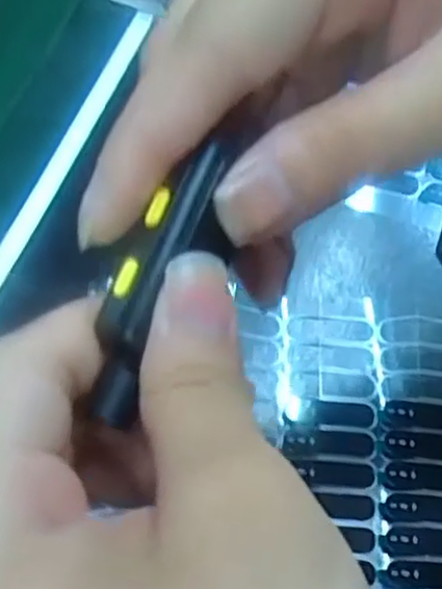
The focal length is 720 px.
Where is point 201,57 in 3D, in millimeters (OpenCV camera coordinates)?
(-3, -36, 122)

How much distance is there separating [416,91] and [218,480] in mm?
76

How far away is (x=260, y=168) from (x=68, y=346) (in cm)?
4.5

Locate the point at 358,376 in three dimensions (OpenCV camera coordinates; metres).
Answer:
(0.059, 0.035, 0.300)

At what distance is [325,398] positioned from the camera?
0.295 meters

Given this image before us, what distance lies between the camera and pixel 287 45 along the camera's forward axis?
0.127 meters

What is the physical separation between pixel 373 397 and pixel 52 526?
0.223 metres

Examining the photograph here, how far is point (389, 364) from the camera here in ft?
0.991

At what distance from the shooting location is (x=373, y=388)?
11.72 inches

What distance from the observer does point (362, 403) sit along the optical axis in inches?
11.61

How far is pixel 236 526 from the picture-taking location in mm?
92

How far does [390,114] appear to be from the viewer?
129mm

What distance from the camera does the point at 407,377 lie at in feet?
0.980

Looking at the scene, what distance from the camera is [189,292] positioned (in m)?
0.124

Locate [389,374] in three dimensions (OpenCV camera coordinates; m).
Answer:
(0.072, 0.034, 0.299)
